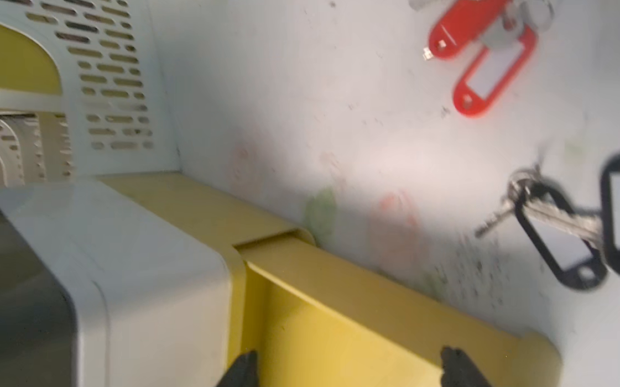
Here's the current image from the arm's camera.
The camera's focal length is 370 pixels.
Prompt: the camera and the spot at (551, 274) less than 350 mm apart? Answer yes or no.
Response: Yes

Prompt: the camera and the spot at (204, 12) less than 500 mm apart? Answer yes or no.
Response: Yes

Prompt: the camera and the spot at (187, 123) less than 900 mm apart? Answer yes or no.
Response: Yes

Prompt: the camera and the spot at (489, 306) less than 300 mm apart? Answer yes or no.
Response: Yes

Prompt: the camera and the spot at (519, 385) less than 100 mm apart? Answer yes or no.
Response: No

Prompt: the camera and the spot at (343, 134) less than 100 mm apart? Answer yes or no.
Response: No

